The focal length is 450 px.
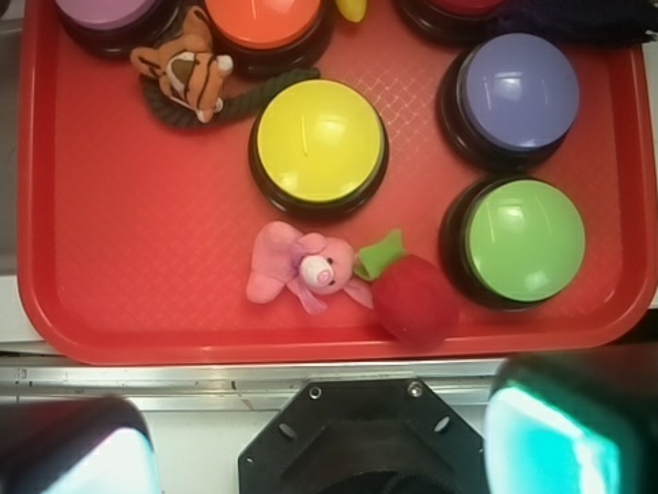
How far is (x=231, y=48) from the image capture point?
0.891ft

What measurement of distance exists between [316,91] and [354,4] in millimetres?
72

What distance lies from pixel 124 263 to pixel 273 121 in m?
0.130

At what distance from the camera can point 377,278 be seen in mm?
259

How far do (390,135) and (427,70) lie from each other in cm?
5.2

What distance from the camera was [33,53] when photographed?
0.277 metres

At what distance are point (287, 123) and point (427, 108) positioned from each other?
0.324 ft

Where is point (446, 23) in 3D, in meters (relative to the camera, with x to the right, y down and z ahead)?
(0.076, -0.144, 0.289)

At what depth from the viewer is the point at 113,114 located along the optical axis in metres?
0.287

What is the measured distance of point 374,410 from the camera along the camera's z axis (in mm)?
258

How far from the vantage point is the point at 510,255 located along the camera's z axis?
259 mm

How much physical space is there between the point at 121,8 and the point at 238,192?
129 millimetres

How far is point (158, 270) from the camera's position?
281mm

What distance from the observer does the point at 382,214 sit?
29.0 centimetres

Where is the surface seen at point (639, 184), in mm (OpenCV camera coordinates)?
(209, -43, 293)

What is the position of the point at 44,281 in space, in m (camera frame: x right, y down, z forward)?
(-0.178, 0.021, 0.272)

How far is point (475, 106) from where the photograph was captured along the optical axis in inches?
10.49

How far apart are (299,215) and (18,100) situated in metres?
0.194
